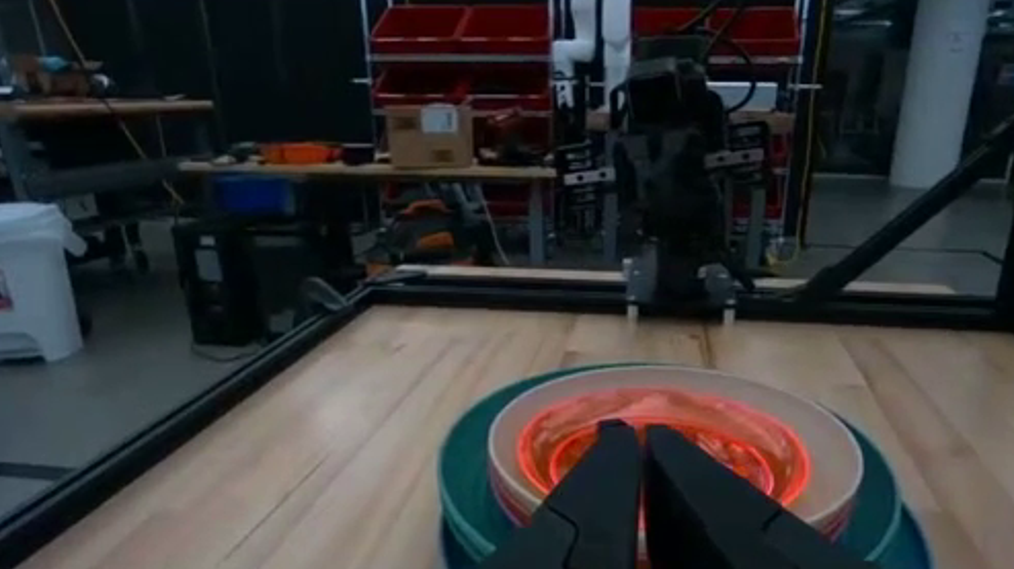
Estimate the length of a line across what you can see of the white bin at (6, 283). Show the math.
Real size ≈ 69.0 cm
Edges: (6, 204), (6, 358)
Size in pixels = 358 - 204 = 154 px
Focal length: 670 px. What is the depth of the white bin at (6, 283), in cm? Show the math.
Depth = focal length × real size / size in pixels = 670 × 69.0 / 154 = 300.2 cm
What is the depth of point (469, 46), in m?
3.537
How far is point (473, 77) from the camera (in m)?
3.575
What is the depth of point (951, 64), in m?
4.537
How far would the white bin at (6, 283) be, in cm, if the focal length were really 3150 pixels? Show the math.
Depth = focal length × real size / size in pixels = 3150 × 69.0 / 154 = 1411.4 cm
